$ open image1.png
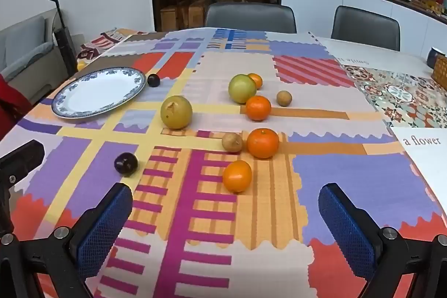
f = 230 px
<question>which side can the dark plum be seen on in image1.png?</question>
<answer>left</answer>
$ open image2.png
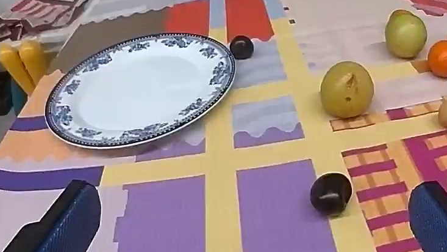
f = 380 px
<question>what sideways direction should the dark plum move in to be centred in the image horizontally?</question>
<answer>left</answer>
